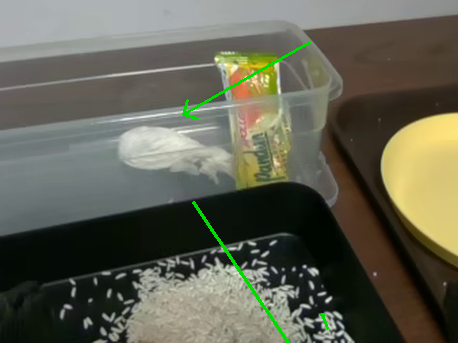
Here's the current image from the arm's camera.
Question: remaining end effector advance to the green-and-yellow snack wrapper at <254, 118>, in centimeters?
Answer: 18.3 cm

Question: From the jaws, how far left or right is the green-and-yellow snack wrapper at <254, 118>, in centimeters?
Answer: Right by 0.5 cm

